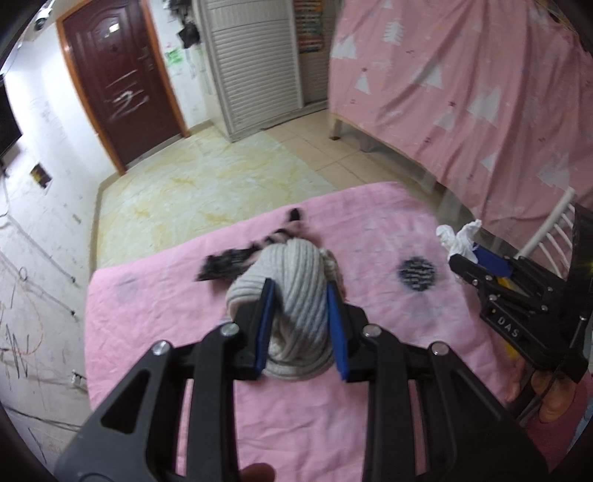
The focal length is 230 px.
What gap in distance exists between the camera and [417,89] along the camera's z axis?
95.1 cm

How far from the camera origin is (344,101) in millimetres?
1404

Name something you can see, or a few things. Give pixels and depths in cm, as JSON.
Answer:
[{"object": "grey ribbed knit hat", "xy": [287, 281], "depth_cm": 10.4}, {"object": "pink cloth", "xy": [185, 315], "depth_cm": 24.4}]

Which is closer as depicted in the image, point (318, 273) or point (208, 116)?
point (318, 273)

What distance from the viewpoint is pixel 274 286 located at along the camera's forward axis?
0.105 meters

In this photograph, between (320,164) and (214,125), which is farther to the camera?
(214,125)

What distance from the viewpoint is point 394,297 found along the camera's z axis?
24.4cm

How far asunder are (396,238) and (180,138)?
248.8cm

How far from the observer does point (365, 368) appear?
0.207ft

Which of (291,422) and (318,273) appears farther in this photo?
(291,422)

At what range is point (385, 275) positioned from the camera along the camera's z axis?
0.261 meters

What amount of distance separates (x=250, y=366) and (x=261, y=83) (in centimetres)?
204.3

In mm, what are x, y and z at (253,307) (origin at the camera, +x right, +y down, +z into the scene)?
(-20, 31, 91)

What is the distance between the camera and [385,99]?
1.137 meters

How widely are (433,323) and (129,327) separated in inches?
15.41

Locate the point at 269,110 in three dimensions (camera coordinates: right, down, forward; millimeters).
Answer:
(-281, -1120, 1844)

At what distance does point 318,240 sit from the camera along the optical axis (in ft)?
0.975

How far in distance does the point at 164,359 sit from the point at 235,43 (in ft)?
6.324
